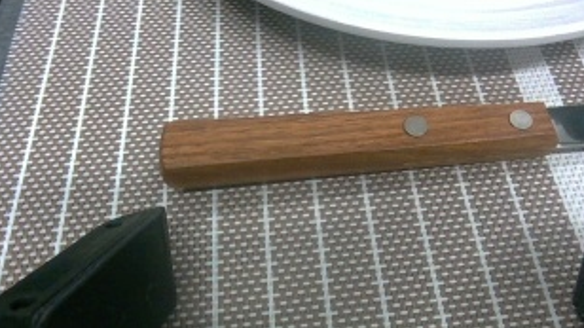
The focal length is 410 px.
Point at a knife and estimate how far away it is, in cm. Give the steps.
Location: (219, 152)
Edge pixels: (447, 106), (450, 163)
Size in pixels = sqrt((450 - 447)**2 + (163 - 106)**2) = 57 px
Physical size ~ 1.4 cm
Depth = focal length * physical size / size in pixels = 410 * 1.4 / 57 = 10.1 cm
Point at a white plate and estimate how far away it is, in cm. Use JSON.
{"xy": [490, 16], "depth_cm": 12.1}
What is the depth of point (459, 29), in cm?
11.0
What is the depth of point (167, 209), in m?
0.104
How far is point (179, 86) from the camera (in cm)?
12.0
